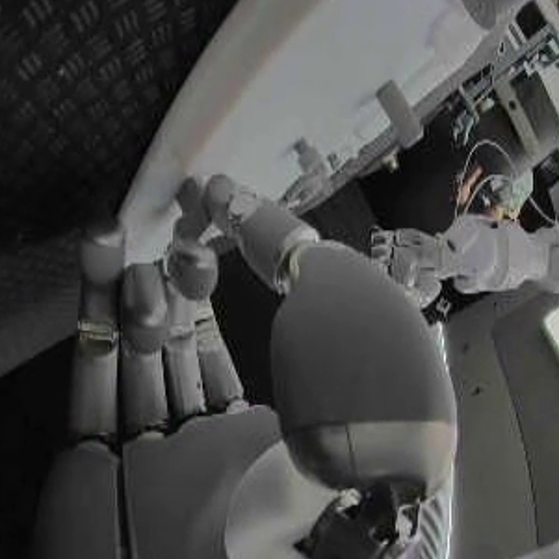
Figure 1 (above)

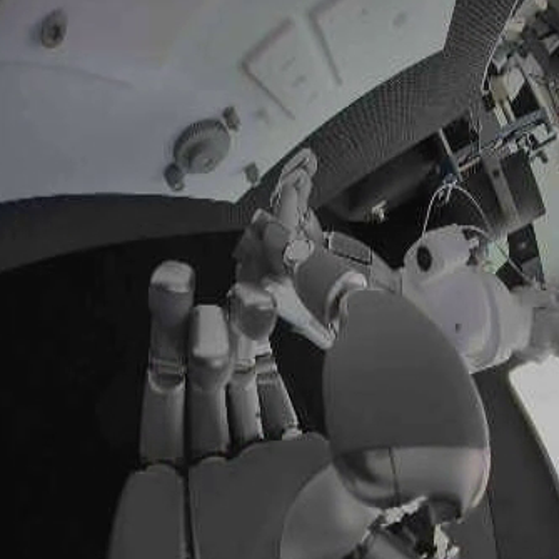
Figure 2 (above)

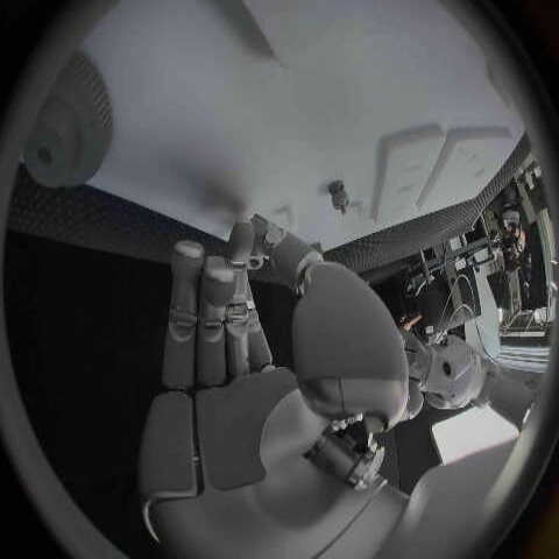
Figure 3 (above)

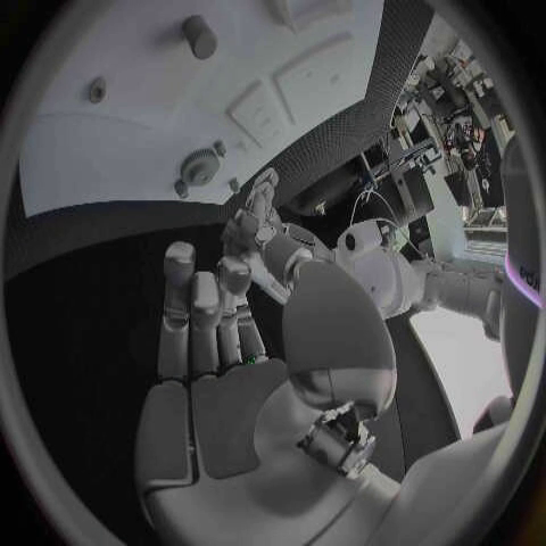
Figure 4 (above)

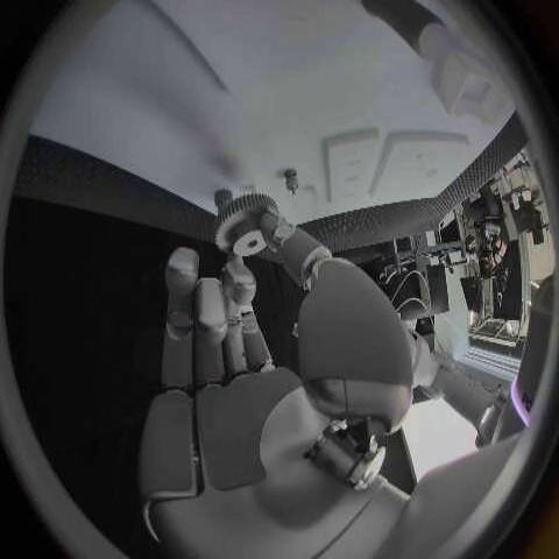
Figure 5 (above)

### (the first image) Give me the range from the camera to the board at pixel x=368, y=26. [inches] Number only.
2.9

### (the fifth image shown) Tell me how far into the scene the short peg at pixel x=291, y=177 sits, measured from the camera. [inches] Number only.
5.9

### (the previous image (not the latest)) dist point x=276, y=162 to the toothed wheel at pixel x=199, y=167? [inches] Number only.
7.9

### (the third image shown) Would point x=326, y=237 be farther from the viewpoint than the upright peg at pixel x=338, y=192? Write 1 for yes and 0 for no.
1

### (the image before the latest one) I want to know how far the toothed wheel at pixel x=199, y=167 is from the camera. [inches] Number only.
7.4

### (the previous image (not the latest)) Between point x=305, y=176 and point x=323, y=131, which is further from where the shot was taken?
point x=305, y=176

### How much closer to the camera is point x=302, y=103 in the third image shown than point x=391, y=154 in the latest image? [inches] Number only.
2.4

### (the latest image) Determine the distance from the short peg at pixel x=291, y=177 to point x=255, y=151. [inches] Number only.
1.8

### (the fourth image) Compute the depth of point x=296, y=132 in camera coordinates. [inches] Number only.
9.6

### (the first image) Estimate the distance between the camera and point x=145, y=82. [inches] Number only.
2.4

